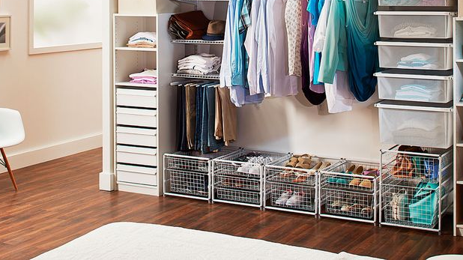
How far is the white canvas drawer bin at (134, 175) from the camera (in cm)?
530.5
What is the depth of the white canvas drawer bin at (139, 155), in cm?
529.3
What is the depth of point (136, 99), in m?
5.254
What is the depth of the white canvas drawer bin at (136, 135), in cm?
527.7
